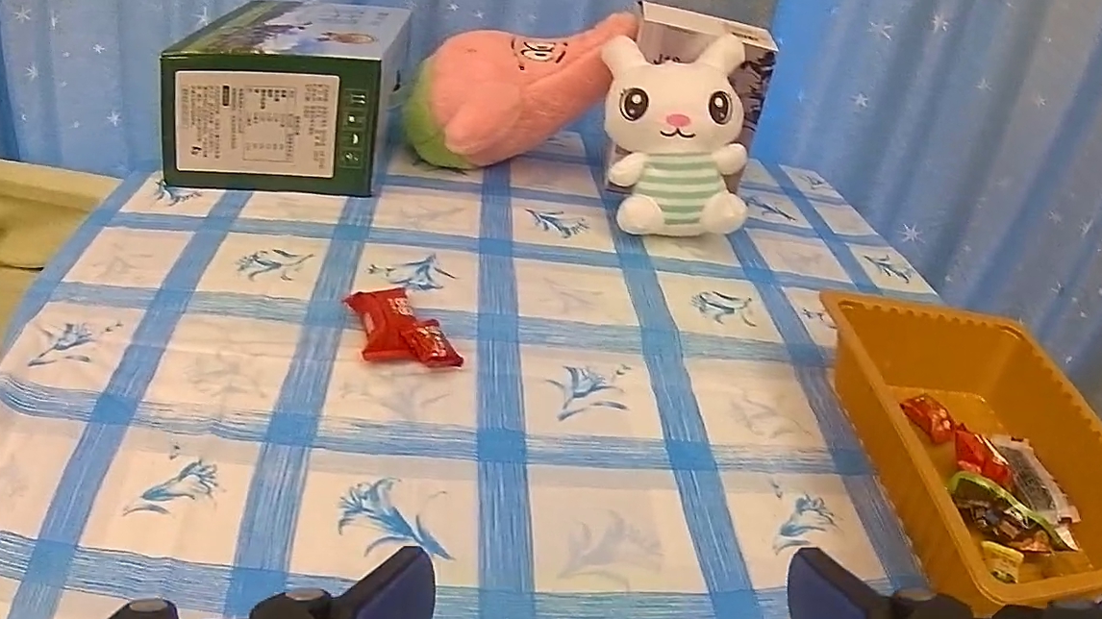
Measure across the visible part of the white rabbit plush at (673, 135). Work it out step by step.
True span: about 11.7 cm
Opposite edges: (609, 137), (738, 134)
Span in pixels = sqrt((738 - 609)^2 + (137 - 134)^2) = 129 px
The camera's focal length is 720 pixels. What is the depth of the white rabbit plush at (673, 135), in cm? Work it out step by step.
Distance from the camera = focal length * true span / span in pixels = 720 * 11.7 / 129 = 65.3 cm
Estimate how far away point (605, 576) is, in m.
0.361
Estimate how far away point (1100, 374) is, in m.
1.118
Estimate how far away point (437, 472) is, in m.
0.388
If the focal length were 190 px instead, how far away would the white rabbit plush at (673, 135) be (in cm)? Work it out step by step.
Distance from the camera = focal length * true span / span in pixels = 190 * 11.7 / 129 = 17.2 cm
